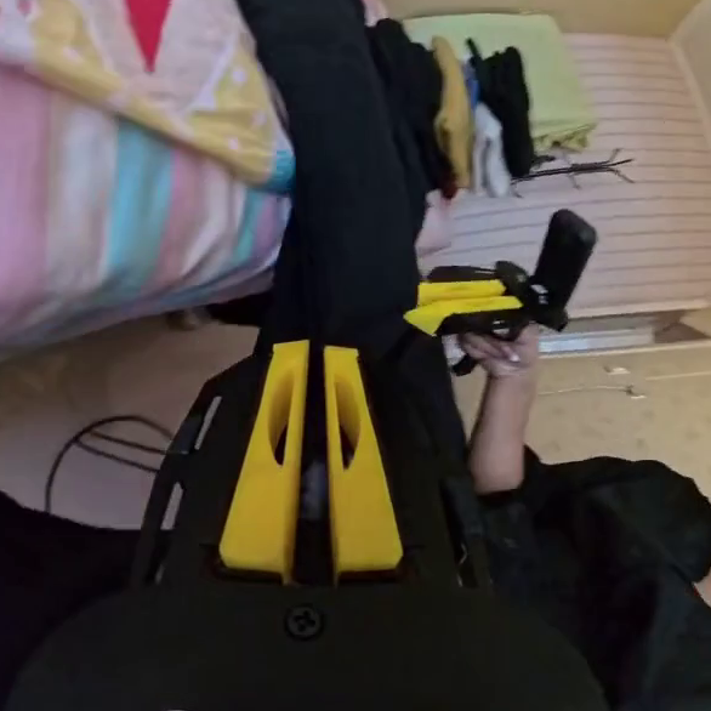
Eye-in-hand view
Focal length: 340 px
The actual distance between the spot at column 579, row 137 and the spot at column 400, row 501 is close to 269.3 centimeters.
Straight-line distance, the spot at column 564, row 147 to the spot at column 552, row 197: 36.6 centimeters.
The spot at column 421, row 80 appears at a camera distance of 60.0 centimeters.
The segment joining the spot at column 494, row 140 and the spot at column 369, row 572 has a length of 89.8 centimeters.
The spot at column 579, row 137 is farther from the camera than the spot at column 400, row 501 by 166.9 centimeters.
